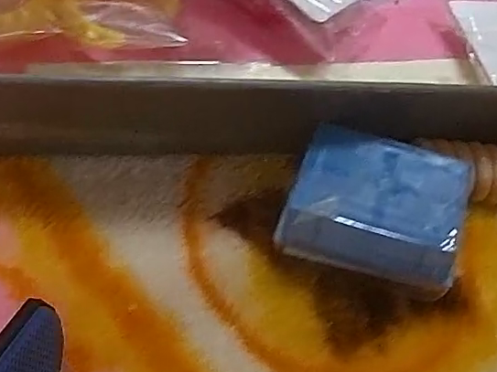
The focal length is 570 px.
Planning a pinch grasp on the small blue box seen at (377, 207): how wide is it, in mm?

~40 millimeters.

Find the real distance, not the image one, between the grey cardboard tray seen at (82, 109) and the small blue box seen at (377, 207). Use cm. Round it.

~7 centimeters.

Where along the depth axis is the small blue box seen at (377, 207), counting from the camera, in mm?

~126 millimeters.

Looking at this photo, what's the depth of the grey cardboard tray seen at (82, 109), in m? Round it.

~0.13 meters.

